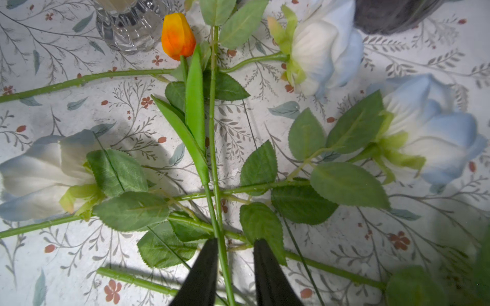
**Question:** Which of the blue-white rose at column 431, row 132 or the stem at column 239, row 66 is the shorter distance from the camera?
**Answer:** The blue-white rose

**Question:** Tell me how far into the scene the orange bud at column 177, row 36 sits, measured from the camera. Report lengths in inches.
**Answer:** 6.7 inches

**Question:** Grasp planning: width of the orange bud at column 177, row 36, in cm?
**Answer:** 3.1 centimeters

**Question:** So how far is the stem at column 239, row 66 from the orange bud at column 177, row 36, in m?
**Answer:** 0.067 meters

